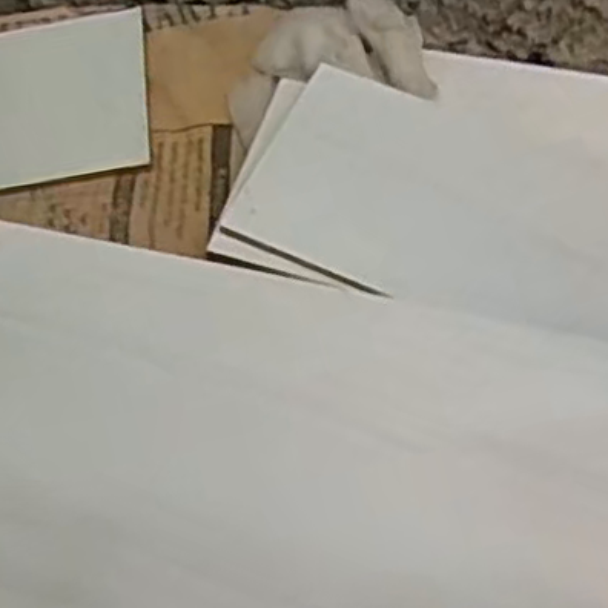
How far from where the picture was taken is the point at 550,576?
1.710ft

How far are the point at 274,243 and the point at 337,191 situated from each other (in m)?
0.061

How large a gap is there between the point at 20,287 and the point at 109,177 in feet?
0.590

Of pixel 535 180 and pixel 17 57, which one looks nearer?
pixel 535 180

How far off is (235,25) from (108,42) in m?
0.108

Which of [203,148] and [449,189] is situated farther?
[203,148]

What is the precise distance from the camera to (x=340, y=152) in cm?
69.5

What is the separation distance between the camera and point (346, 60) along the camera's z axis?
744mm

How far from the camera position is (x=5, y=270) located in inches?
23.82

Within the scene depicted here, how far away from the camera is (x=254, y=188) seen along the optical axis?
679 millimetres

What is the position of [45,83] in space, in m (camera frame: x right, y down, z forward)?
(-0.210, -0.179, 0.803)

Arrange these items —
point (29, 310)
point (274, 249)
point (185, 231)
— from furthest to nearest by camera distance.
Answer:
point (185, 231) → point (274, 249) → point (29, 310)

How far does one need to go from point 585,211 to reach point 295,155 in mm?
202

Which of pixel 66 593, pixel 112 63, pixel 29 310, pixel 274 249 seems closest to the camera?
pixel 66 593

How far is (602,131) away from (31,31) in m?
0.473

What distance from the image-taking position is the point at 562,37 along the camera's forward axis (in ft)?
2.471

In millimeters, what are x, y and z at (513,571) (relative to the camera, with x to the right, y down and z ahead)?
(113, 145, 518)

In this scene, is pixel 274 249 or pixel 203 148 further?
pixel 203 148

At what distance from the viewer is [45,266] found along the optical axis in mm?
605

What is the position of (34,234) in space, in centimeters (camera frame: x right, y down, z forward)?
(-17.0, -4.4, 61.6)

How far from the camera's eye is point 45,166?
0.769 meters

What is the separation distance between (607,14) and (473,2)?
96mm

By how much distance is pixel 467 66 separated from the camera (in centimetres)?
76.0
